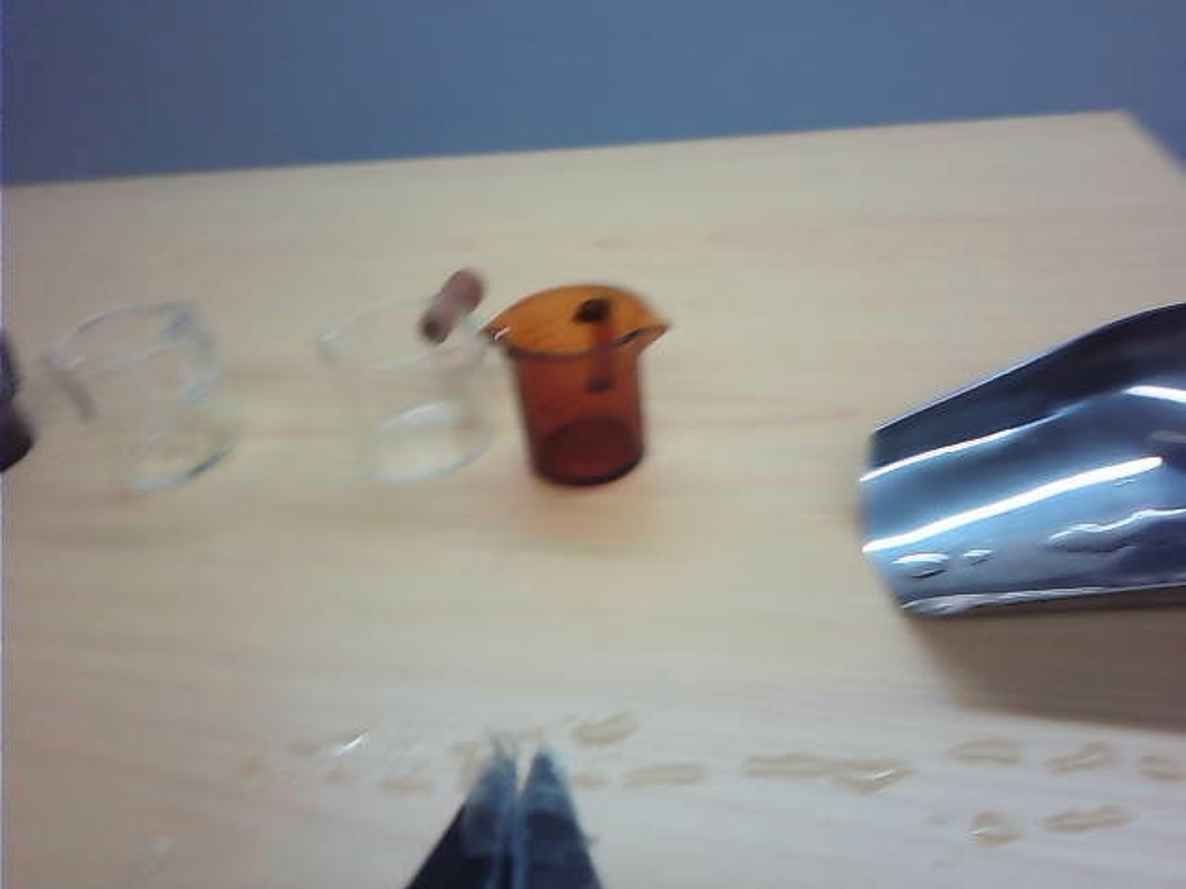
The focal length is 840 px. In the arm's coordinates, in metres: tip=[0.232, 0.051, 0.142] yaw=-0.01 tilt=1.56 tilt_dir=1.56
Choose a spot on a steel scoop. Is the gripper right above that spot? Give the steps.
Steel scoop: at (1031, 489)
Where the gripper would land: below the image
Offset right in the image: about 0.133 m
Offset up in the image: about 0.163 m
Image right, in the arm's axes = (cos(yaw), sin(yaw)) = (cos(-0.01), sin(-0.01)) = (1.000, -0.010)
Image up, in the arm's axes = (-sin(yaw), cos(yaw)) = (0.010, 1.000)
Move = offset right * image right + offset up * image up = 0.133 * (1.000, -0.010) + 0.163 * (0.010, 1.000) = (0.135, 0.162) m
Goal = tip + move = (0.232, 0.051) + (0.135, 0.162) = (0.367, 0.213) m
Length of the move = sqrt(0.135^2 + 0.162^2) = 0.211 m
Lined up (within 0.02 m)? 0.211 >= 0.02, so no
